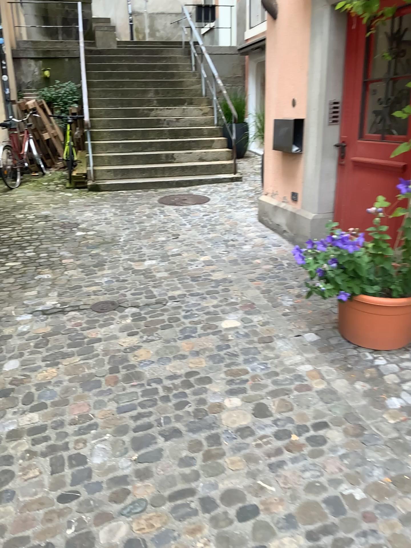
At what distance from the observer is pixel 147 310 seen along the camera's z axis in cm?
315

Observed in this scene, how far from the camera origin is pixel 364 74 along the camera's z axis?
136 inches

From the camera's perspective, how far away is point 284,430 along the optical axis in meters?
2.07

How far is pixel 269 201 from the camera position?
468 cm

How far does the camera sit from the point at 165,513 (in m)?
1.71

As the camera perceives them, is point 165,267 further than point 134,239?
No

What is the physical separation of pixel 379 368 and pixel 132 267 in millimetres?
2145

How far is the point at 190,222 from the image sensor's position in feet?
16.3

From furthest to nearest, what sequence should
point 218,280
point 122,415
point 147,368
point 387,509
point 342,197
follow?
point 342,197, point 218,280, point 147,368, point 122,415, point 387,509

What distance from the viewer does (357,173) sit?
360cm

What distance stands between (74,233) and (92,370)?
8.19 feet

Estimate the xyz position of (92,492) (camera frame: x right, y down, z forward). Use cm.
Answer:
(-45, 89, 180)

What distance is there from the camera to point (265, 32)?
4250mm

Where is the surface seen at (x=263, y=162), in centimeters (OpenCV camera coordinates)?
(60, -107, 464)

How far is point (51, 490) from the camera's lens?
1821 mm

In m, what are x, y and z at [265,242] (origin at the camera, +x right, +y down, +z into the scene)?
(0.58, -0.25, 4.38)

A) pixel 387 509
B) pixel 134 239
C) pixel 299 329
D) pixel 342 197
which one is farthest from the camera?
pixel 134 239

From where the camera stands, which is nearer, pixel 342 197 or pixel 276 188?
pixel 342 197

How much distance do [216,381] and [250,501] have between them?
2.45 ft

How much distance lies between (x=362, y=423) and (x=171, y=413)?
893mm

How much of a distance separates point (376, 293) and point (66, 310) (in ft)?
6.65

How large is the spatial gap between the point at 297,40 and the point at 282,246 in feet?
5.88

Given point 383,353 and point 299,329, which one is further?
point 299,329
